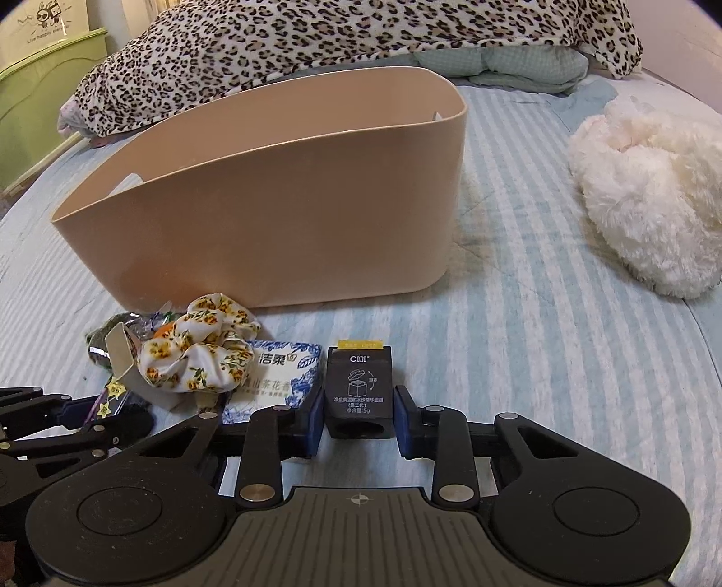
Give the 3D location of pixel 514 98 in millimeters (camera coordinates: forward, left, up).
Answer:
(470, -283, 397)

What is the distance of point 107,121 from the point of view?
1.980 feet

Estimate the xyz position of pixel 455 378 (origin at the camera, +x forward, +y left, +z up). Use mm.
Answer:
(183, -55, -35)

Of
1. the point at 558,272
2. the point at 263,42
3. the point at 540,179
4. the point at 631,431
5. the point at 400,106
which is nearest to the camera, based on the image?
the point at 631,431

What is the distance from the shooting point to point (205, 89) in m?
0.57

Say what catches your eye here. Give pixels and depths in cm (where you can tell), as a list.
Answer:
- blue-and-white tissue pack (280, 375): 17.1 cm
- leopard-print blanket (339, 40): 48.8 cm
- green headboard (45, 86)
- white fluffy plush (650, 208)
- floral scrunchie (203, 342): 16.6 cm
- black box (359, 388): 13.3 cm

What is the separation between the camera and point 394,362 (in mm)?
195

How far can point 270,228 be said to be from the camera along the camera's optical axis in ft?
0.54

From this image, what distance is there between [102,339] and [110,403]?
0.06 meters

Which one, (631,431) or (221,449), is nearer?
(221,449)

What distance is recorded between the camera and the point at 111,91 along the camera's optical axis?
0.56 meters

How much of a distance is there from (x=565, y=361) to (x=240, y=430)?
0.597 feet

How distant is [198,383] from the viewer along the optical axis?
0.502 feet

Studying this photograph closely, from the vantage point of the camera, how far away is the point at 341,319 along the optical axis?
8.55 inches

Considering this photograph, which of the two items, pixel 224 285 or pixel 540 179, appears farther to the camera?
pixel 540 179

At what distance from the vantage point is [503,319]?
201mm

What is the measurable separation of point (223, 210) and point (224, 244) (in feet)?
0.08

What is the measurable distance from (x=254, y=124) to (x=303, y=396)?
27.8 centimetres
